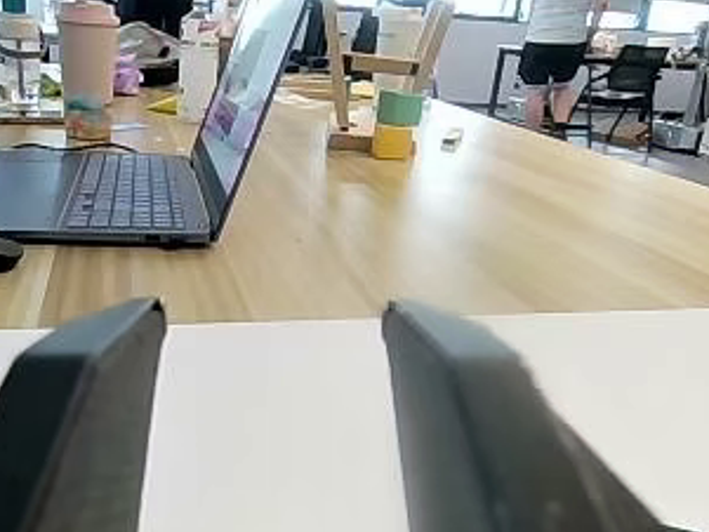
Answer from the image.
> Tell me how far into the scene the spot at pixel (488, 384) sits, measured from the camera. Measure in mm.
The camera is 74 millimetres from the spot at pixel (488, 384).
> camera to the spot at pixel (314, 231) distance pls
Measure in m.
The depth is 0.614 metres.
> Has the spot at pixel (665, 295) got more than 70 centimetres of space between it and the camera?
No
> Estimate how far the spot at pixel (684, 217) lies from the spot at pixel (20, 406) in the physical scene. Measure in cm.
Straight line: 85.7 centimetres.
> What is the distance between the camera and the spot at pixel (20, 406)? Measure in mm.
About 65 millimetres.
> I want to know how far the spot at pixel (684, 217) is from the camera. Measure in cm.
Around 83.0 centimetres.
